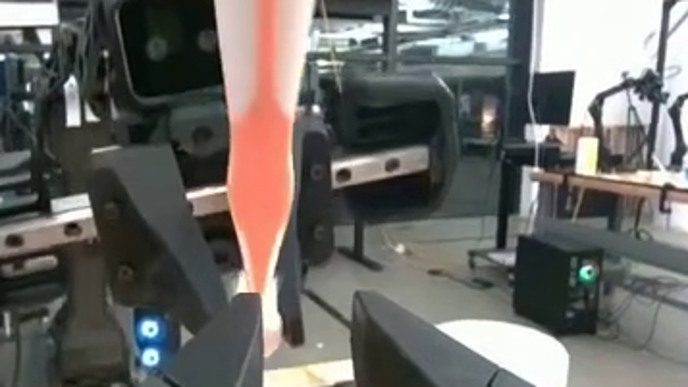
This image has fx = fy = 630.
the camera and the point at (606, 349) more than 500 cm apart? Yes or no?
no
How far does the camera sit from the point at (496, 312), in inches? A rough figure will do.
145 in.
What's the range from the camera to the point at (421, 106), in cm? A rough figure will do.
About 23 cm.
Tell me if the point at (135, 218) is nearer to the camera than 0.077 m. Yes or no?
no
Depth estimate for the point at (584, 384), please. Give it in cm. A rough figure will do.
The depth is 286 cm.
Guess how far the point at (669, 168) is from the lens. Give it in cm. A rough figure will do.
Close to 364 cm.
